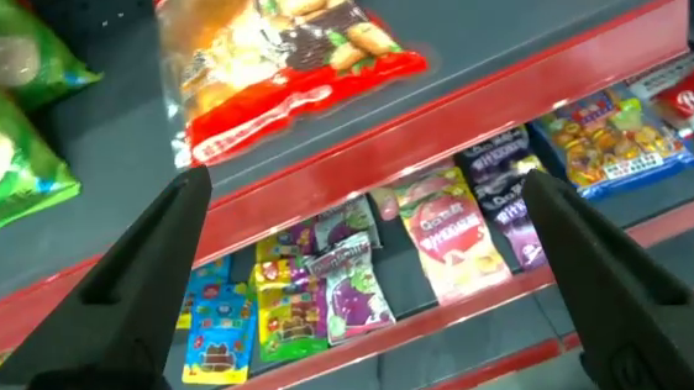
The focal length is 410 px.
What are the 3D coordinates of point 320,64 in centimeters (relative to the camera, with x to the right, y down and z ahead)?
(-1.7, -8.3, 26.4)

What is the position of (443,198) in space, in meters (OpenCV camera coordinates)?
(0.149, 0.006, 0.631)

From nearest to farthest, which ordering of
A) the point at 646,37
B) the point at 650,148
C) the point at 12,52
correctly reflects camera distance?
the point at 646,37
the point at 12,52
the point at 650,148

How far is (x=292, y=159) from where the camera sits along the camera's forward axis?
265 millimetres

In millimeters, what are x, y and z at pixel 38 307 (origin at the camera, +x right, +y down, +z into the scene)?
(-230, 85, 299)

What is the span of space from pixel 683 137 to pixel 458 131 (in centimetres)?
54.2

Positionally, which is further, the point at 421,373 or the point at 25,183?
the point at 421,373

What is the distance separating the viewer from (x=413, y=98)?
25.9cm

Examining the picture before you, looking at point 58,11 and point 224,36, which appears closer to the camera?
point 224,36

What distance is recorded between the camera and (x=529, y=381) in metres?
0.930

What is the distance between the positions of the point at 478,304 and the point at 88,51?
0.595 meters

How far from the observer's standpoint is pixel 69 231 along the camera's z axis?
0.298 meters

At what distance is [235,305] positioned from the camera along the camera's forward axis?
2.183 ft

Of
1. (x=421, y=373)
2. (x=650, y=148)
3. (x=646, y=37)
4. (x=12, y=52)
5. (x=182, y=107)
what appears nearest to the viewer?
(x=646, y=37)

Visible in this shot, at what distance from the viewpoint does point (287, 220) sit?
283mm

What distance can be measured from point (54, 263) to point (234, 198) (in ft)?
0.459

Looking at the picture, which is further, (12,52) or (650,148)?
(650,148)

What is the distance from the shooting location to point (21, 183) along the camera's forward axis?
0.314 metres

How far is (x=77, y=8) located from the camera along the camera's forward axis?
0.431 meters

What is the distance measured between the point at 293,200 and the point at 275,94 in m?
0.072

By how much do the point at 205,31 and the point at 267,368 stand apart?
1.612ft

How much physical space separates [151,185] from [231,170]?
7.0cm

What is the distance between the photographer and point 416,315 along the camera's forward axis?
59.8 cm
